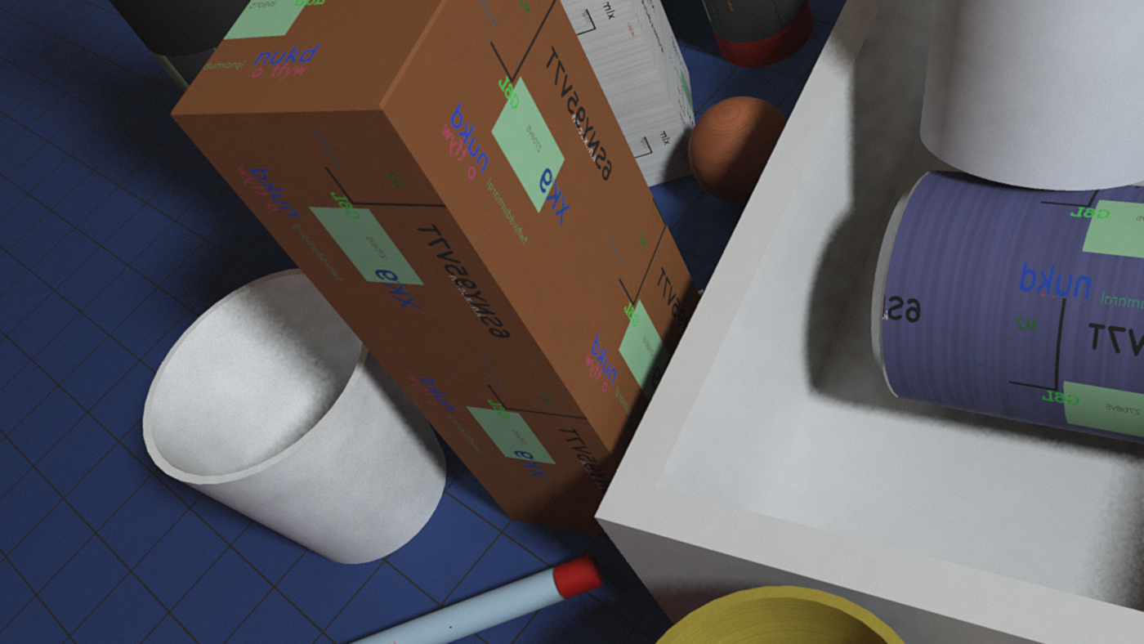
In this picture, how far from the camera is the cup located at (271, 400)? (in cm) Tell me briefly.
It's roughly 46.5 cm from the lens.
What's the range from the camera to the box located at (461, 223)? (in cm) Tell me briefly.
Its depth is about 28.5 cm.
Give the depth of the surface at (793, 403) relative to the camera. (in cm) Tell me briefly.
The surface at (793, 403) sits about 40.8 cm away.
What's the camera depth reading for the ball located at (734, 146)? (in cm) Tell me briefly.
Maybe 46.0 cm.
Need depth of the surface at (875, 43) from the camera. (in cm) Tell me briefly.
Looks like 42.2 cm.
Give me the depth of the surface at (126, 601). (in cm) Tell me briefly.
48.6 cm, roughly.
